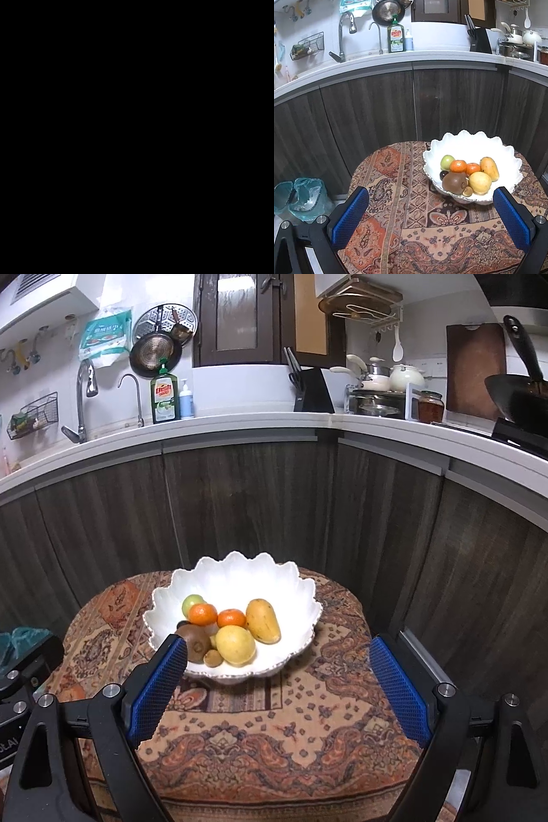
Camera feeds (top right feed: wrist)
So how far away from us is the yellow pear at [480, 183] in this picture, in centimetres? About 32.7cm.
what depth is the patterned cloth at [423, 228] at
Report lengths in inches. Roughly 11.5in.
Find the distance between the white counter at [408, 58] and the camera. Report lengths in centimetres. It's about 51.4cm away.
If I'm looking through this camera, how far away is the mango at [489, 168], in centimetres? Estimated at 36.9cm.
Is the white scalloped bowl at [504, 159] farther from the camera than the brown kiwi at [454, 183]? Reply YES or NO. YES
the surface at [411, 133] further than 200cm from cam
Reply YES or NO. NO
